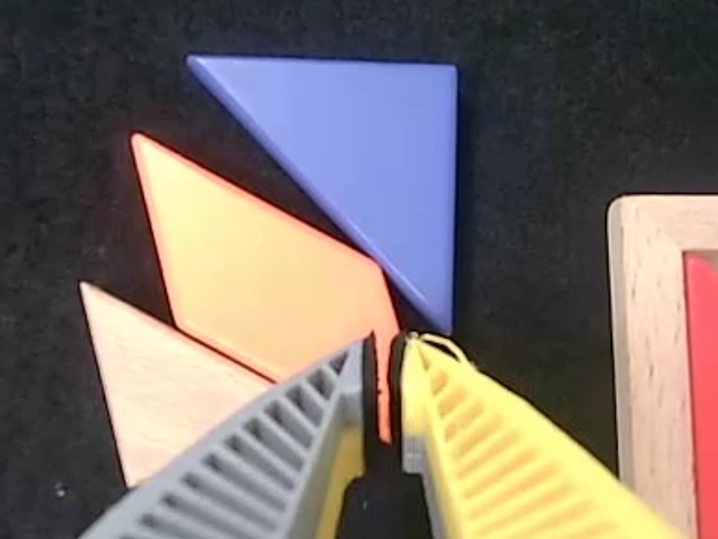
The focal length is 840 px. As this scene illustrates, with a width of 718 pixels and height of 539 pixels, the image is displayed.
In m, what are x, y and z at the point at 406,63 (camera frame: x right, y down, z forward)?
(0.008, -0.036, 0.147)

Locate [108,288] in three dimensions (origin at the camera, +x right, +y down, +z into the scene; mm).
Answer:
(-43, 3, 150)

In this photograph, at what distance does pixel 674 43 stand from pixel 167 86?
9.5 centimetres

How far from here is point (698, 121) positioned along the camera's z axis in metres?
0.15

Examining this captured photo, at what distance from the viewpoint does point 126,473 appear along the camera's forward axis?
141mm

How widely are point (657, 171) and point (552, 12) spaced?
0.04 meters

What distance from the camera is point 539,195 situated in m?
0.15

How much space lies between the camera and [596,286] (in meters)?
0.15

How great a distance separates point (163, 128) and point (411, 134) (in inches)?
1.79

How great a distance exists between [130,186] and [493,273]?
0.07m

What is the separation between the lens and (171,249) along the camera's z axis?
0.472ft

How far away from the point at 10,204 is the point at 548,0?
10.5cm

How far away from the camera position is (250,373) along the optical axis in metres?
0.14

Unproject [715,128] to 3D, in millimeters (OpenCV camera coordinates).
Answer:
(66, -26, 152)

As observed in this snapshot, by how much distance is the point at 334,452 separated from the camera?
0.358ft

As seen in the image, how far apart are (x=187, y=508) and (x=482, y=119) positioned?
9.0cm

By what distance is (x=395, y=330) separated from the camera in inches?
5.54

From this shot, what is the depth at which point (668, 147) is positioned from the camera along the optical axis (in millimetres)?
152
